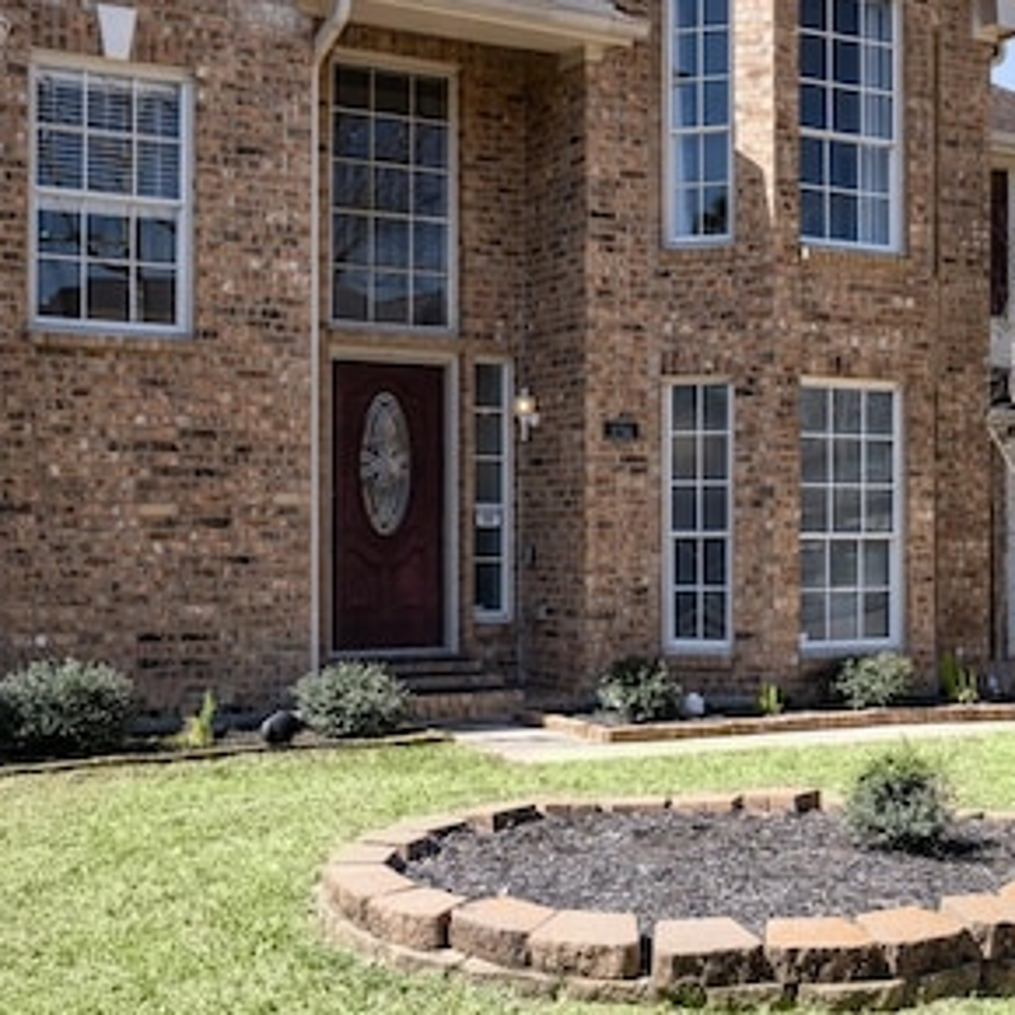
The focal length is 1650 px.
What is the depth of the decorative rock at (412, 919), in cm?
540.6
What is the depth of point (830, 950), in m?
4.973
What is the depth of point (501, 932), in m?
5.215
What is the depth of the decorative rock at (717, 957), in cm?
492.6
